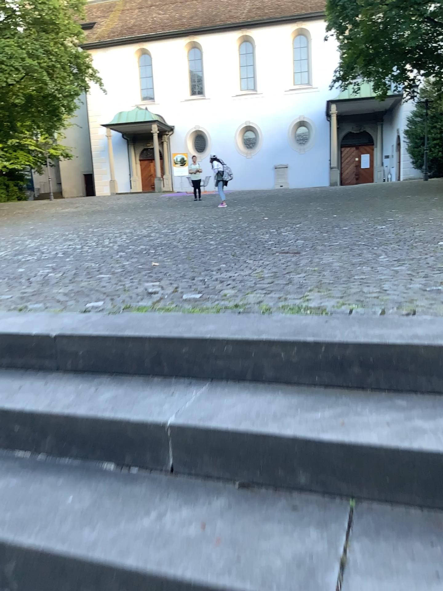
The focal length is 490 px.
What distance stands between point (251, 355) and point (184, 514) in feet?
1.74

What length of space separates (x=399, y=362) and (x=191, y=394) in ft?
2.01

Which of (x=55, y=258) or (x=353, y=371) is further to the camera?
(x=55, y=258)

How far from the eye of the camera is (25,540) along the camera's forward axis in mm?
1118

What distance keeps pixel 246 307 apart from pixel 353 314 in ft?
1.66

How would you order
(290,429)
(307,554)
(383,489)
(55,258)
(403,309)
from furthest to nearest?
(55,258)
(403,309)
(290,429)
(383,489)
(307,554)

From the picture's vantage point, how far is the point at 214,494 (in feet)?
4.02

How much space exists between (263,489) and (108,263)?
3.20 m

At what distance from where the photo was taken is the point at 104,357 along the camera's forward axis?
67.4 inches

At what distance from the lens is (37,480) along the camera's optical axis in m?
1.35

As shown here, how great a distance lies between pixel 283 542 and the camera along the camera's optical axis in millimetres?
1028

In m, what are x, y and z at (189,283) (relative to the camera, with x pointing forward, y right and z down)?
(2.99, -0.19, -0.03)

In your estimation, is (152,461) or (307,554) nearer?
(307,554)

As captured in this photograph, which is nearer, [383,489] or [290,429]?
[383,489]

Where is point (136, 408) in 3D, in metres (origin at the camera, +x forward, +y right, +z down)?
(1.43, -0.25, 0.35)

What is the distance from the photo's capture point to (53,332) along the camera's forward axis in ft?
5.99

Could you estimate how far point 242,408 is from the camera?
4.52ft

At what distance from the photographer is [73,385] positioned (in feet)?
5.37

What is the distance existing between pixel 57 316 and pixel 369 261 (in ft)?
7.28

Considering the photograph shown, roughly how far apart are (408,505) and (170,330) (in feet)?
3.08

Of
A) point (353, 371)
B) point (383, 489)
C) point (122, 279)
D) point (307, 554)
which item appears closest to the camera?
point (307, 554)

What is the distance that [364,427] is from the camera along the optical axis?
1.23 metres

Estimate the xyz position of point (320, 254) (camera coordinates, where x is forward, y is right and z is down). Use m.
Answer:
(3.90, 0.80, -0.28)
